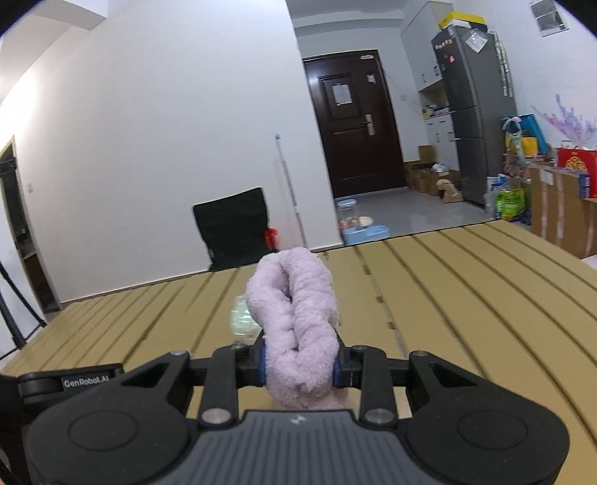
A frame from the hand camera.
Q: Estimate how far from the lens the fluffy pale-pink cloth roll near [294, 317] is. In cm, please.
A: The fluffy pale-pink cloth roll near [294, 317] sits about 12.0cm away.
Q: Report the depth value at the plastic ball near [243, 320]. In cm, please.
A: It's about 27.6cm away.
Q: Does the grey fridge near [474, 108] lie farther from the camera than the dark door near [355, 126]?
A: nope
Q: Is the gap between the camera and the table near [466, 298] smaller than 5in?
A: nope
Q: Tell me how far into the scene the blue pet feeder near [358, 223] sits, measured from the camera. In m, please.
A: Roughly 1.795m from the viewpoint.
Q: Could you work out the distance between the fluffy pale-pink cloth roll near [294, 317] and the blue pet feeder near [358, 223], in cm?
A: Somewhere around 174.9cm.
